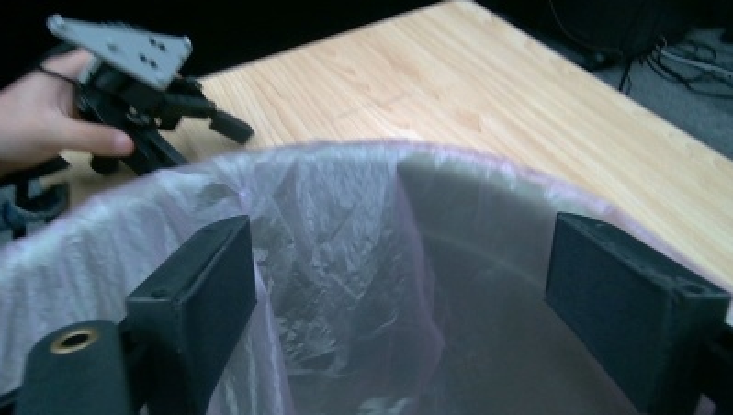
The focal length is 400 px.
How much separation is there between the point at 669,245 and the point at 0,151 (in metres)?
0.529

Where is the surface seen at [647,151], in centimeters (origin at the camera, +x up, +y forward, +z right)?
(5.7, 40.5, 28.7)

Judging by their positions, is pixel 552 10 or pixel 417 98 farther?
pixel 552 10

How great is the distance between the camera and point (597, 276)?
0.077 meters

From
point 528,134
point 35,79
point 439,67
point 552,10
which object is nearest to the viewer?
point 35,79

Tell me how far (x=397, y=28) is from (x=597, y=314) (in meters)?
0.551

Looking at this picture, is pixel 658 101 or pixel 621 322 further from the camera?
pixel 658 101

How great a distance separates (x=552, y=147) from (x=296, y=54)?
334 millimetres

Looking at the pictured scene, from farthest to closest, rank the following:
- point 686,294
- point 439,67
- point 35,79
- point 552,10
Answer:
point 552,10
point 439,67
point 35,79
point 686,294

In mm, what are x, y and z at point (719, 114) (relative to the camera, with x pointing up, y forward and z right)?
(335, 1428, 1272)

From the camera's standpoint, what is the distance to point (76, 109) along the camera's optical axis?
1.010 ft

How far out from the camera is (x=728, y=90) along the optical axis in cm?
150.7

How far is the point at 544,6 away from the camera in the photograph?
1.474 metres

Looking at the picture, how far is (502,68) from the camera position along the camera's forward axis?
0.494m

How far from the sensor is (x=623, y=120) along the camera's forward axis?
0.434m

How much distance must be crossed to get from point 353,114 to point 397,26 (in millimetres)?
196

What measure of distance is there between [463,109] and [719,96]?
162.9 centimetres

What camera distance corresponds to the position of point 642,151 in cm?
40.5

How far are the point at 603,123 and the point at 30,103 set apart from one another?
0.522 m

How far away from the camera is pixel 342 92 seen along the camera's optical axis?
0.469 m

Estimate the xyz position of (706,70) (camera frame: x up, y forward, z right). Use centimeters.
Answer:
(54.7, 158.3, 135.8)

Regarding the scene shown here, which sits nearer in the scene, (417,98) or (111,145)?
(111,145)

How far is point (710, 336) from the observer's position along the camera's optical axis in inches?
2.38
